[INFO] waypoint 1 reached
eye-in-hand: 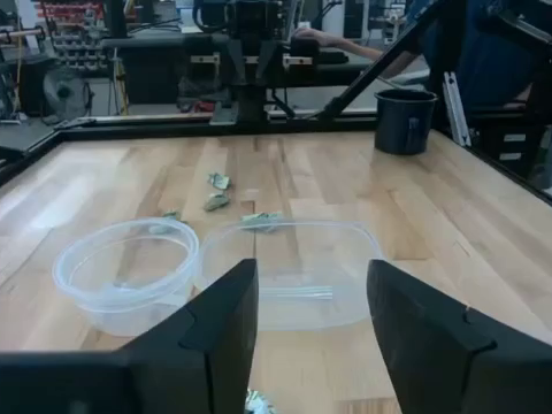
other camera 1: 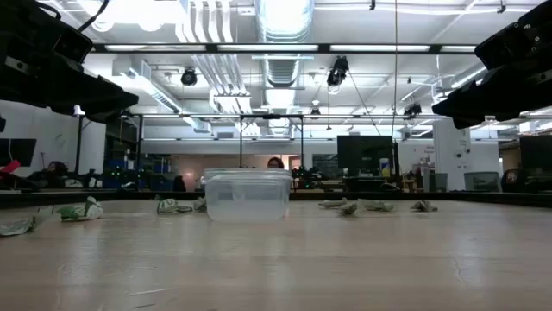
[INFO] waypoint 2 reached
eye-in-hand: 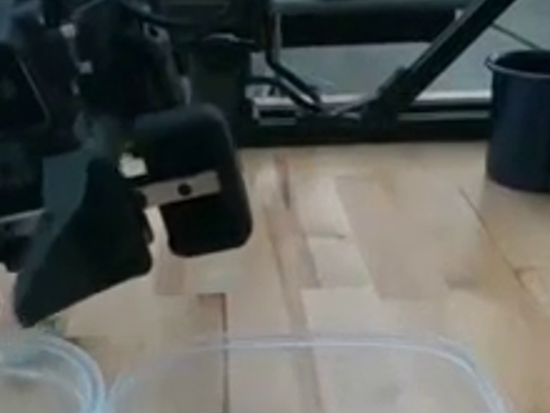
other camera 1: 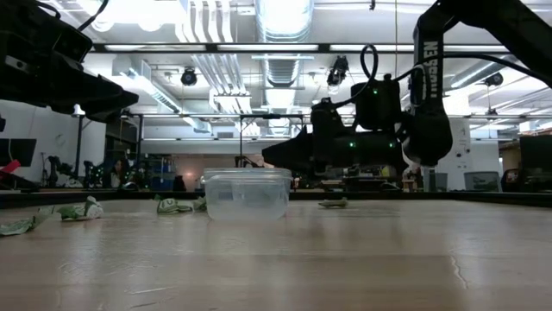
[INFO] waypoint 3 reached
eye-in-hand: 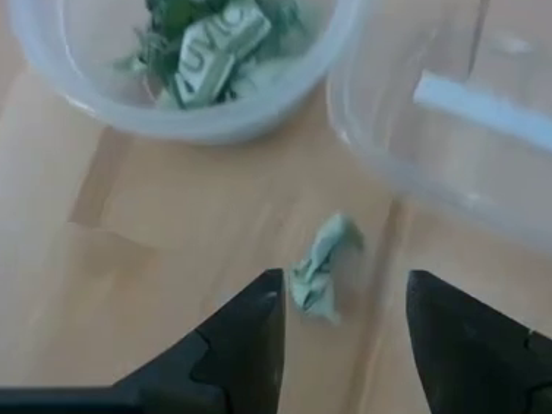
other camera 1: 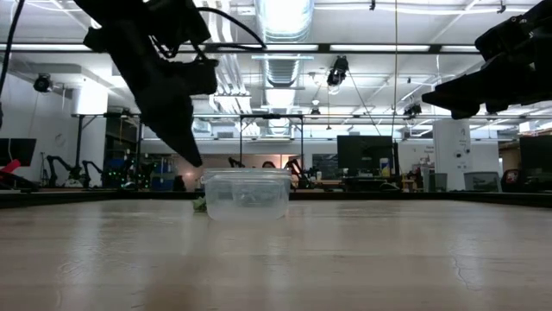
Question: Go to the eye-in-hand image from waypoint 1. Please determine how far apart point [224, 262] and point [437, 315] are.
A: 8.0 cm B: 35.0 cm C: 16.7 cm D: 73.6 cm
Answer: B

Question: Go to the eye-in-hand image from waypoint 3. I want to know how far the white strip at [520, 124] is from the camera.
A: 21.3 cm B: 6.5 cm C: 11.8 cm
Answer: A

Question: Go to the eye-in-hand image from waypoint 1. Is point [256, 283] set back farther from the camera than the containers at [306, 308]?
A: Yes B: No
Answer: B

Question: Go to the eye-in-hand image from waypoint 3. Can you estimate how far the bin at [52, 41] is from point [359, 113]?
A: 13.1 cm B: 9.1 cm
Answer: A

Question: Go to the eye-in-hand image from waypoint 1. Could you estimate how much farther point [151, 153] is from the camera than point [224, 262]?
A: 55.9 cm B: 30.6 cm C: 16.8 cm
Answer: B

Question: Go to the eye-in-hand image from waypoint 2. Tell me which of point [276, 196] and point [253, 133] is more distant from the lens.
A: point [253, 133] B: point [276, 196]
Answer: A

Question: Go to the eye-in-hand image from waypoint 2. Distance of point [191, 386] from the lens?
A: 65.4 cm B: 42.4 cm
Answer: B

